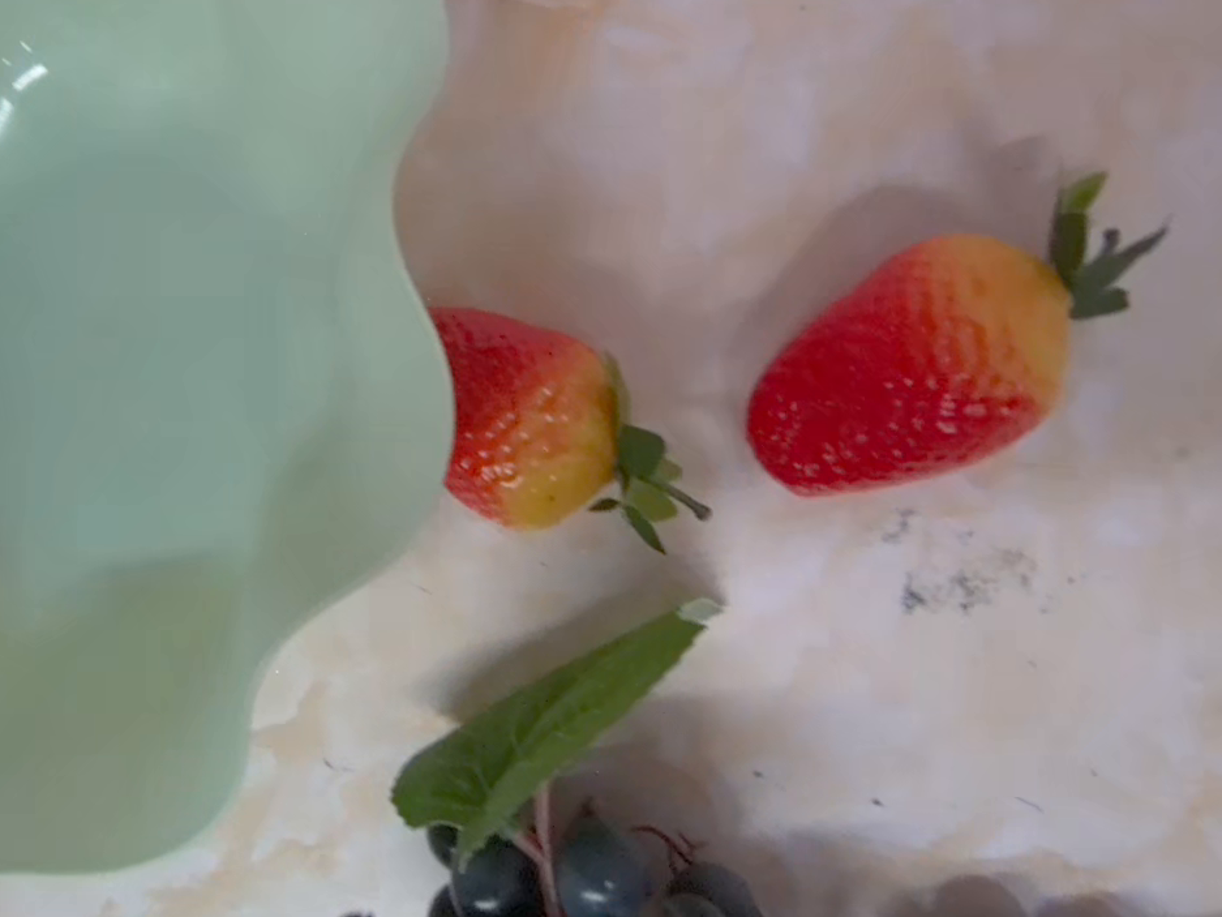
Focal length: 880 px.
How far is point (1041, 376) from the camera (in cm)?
15.6
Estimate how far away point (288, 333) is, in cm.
22.2
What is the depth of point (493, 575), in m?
0.208
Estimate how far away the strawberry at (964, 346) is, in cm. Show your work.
Actual size ≈ 3.8 cm
Endpoints: (893, 257), (1030, 430)
Size in pixels = √((1030 − 893)² + (430 − 257)²) = 221 px
Depth = focal length × actual size / size in pixels = 880 × 3.8 / 221 = 15.1 cm
